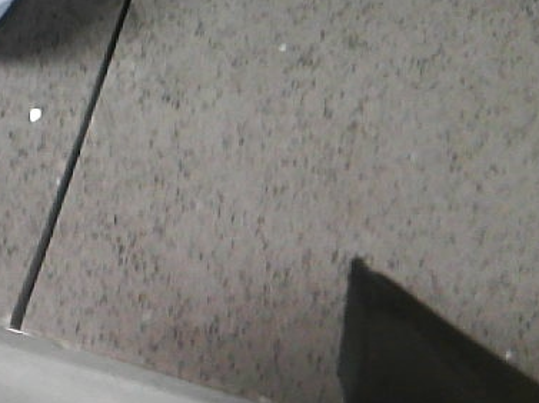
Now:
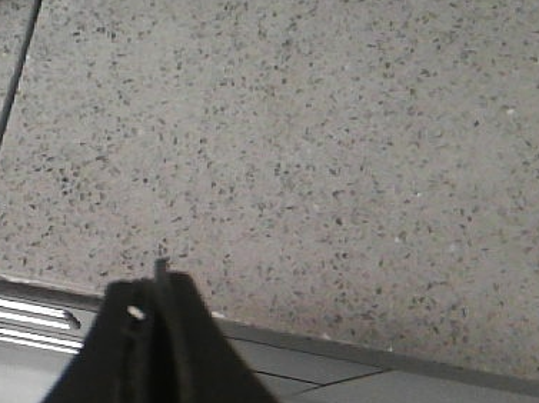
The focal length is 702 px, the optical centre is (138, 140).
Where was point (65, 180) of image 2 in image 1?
[121, 249]
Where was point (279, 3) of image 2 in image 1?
[347, 83]
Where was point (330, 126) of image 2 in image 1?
[392, 217]
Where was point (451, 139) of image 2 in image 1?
[515, 241]
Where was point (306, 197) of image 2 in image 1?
hidden
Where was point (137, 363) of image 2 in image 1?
on the gripper
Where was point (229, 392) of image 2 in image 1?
on the gripper
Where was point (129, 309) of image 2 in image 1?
on the gripper
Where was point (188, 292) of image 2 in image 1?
on the gripper
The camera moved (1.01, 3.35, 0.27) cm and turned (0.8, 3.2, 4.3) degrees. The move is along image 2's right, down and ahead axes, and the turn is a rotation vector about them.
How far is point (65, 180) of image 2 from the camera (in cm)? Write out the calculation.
Same point in image 1: (121, 249)
Lens distortion: small
With the camera's turn undone = (121, 249) rotated by (-0.8, -3.2, -4.3) degrees = (90, 262)
Shift in y = 262 - 180 = 82 px
Pixels from centre = 262 - 140 = 122 px
Depth = (focal length · move down - pixels from centre · move ahead) / shift = (702 · 3.35 - 122 · 0.27) / 82 = (2351.7 - 32.94) / 82 = 2318.76 / 82 = 28.3 cm
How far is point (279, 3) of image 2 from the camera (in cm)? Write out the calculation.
Same point in image 1: (347, 83)
Lens distortion: small
With the camera's turn undone = (347, 83) rotated by (-0.8, -3.2, -4.3) degrees = (300, 80)
Shift in y = 80 - 3 = 77 px
Pixels from centre = 80 - 140 = -60 px
Depth = (focal length · move down - pixels from centre · move ahead) / shift = (702 · 3.35 - (-60) · 0.27) / 77 = (2351.7 - (-16.2)) / 77 = 2367.9 / 77 = 30.8 cm
